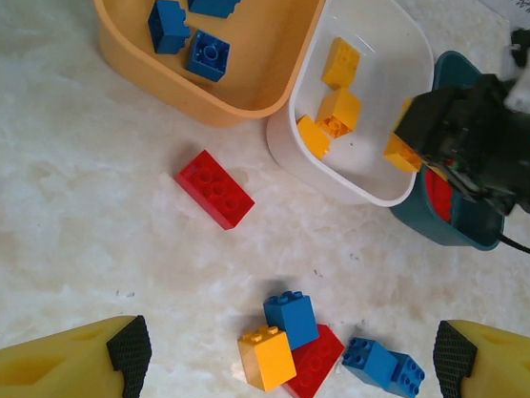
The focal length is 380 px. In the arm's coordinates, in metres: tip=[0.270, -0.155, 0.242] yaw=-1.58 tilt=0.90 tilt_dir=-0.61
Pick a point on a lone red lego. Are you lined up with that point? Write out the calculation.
Lone red lego: at (214, 189)
Where the gripper would land, going straight down: (113, 306)
Error right in the image ≈ 0.065 m
Error up in the image ≈ 0.096 m
Image right, in the arm's axes = (cos(yaw), sin(yaw)) = (cos(-1.58), sin(-1.58)) = (-0.009, -1.000)
Image up, in the arm's axes = (-sin(yaw), cos(yaw)) = (1.000, -0.009)
Move = error right · image right + error up · image up = 0.065 · (-0.009, -1.000) + 0.096 · (1.000, -0.009) = (0.095, -0.066) m
Target = tip + move = (0.270, -0.155) + (0.095, -0.066) = (0.365, -0.221) m
Length of the move = √(0.095² + (-0.066)²) = 0.116 m
Lined up (within 0.02 m)? 0.116 ≥ 0.02, so no
